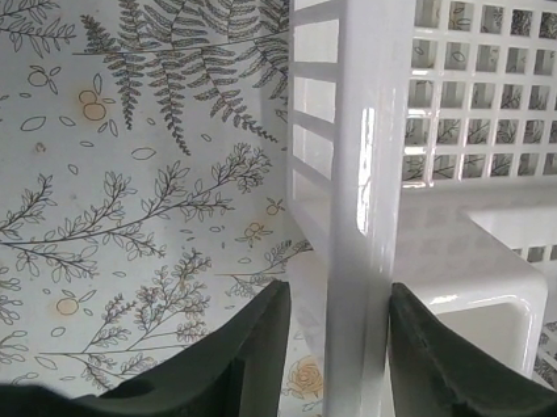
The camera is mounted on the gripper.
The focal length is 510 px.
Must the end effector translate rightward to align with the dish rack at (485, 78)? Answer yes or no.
yes

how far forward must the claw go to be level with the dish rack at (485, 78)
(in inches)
6.3 inches

